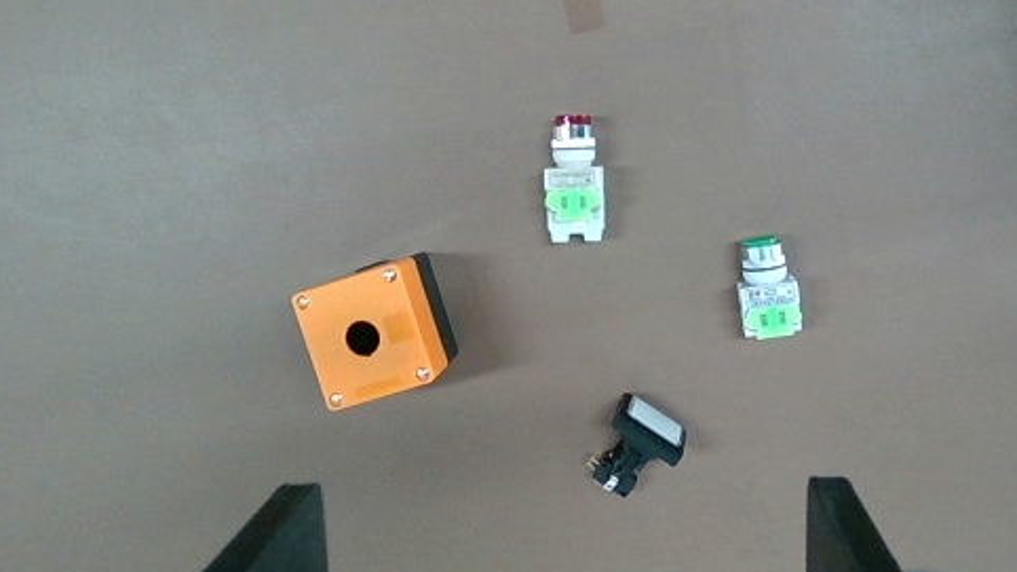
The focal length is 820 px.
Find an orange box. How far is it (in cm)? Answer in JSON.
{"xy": [378, 338], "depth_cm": 51.3}
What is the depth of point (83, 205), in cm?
56.7
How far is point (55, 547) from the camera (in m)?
0.58
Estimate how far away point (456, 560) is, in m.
0.57
